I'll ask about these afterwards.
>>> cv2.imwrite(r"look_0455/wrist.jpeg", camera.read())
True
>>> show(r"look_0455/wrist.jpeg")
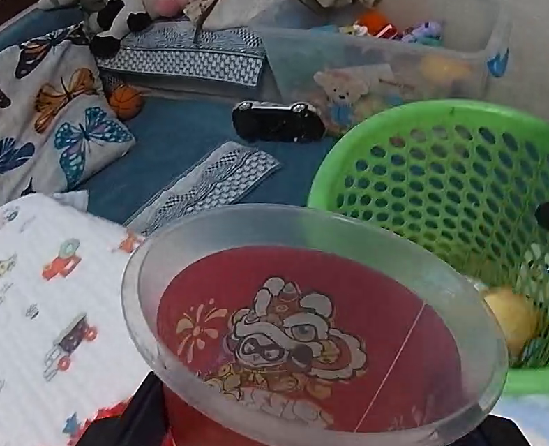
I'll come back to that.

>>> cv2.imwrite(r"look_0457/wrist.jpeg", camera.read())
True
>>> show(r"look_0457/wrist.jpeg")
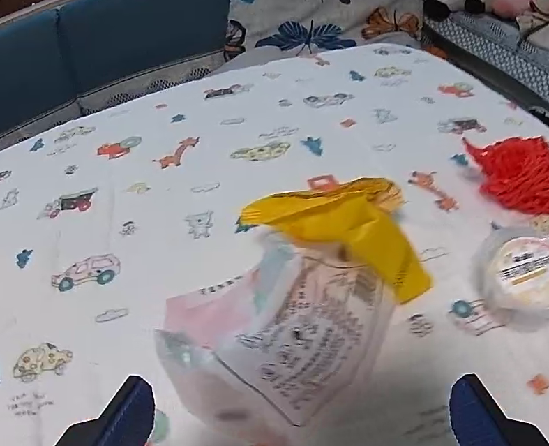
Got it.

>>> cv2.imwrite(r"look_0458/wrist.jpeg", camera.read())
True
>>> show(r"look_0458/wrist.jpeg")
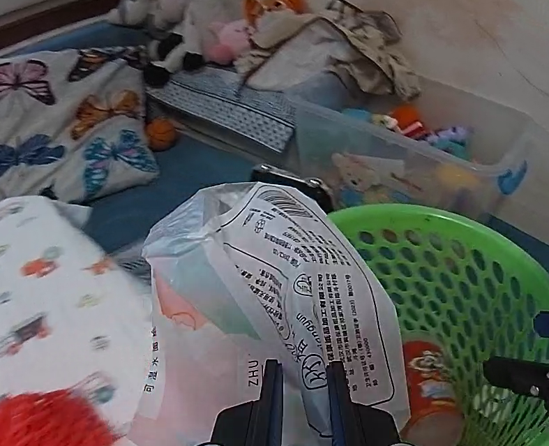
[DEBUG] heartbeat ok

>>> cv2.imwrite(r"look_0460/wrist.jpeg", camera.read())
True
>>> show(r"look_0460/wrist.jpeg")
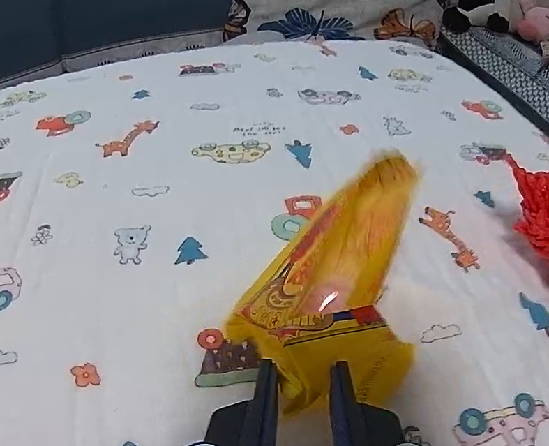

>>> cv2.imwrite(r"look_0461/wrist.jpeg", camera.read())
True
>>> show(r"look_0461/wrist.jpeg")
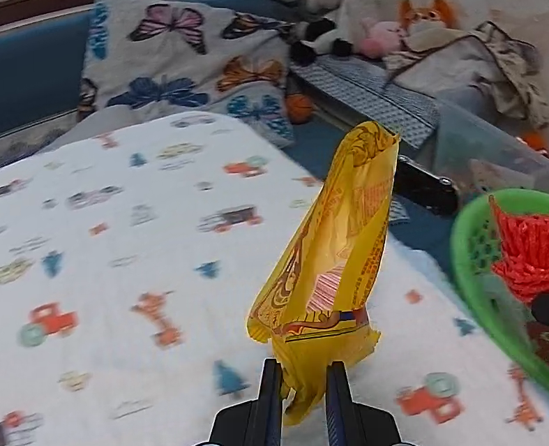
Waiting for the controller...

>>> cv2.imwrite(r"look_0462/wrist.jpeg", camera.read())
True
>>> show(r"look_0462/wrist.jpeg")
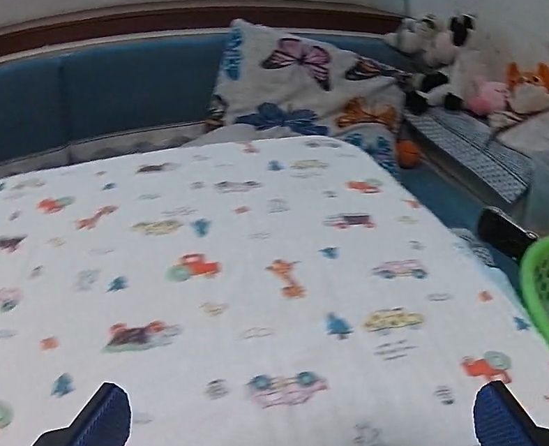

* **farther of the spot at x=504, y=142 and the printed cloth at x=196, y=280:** the spot at x=504, y=142
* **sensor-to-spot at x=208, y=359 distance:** 11 inches
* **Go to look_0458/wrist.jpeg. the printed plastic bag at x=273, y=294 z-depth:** 5 inches
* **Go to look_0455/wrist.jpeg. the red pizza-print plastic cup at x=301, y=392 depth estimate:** 5 inches
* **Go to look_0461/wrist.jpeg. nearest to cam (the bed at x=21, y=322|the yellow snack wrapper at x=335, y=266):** the yellow snack wrapper
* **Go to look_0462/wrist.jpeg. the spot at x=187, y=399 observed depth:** 10 inches
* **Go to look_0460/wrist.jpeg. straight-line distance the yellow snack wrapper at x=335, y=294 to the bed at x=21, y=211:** 8 inches
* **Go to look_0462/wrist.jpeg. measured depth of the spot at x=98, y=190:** 19 inches
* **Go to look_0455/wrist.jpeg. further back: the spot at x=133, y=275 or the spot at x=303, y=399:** the spot at x=303, y=399
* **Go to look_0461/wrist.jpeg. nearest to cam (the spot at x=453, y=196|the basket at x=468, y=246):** the basket at x=468, y=246
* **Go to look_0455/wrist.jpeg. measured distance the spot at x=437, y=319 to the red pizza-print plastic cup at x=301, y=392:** 2 inches
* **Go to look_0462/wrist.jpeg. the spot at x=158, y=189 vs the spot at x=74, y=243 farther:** the spot at x=158, y=189
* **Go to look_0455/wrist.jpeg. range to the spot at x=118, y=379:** 10 inches
